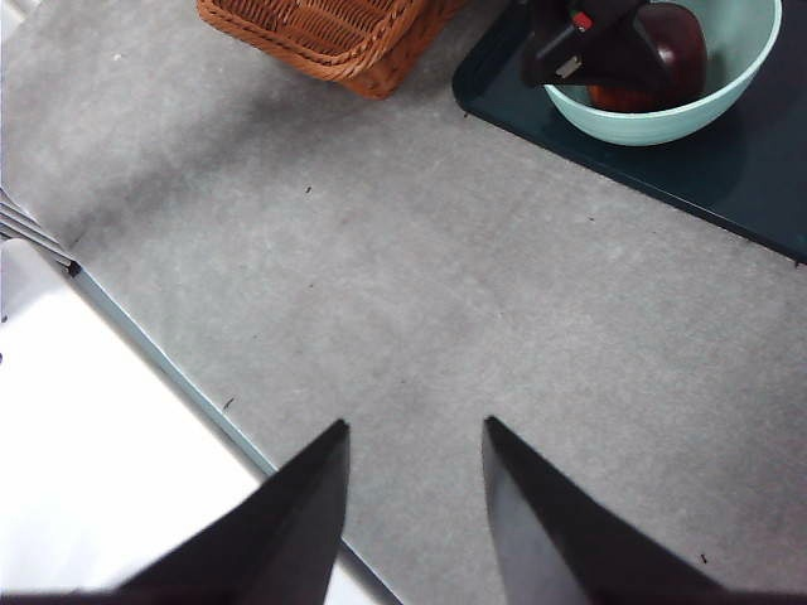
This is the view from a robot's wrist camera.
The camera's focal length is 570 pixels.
1. Name the horizontal side of the basket at pixel 327,32, as seen in the picture, where the gripper is.
right
2. If the basket at pixel 327,32 stays put, does the bowl at pixel 744,77 need a nudge closer to the camera or farther from the camera to meet it?
farther
3. is the plum at pixel 675,44 closer to the camera than the basket at pixel 327,32 or farther? one word please
closer
4. To reach the basket at pixel 327,32, which way would the bowl at pixel 744,77 need to slide across the image, right or left?
left
5. Which horizontal direction does the plum at pixel 675,44 take toward the basket at pixel 327,32 in this image, right or left?
left
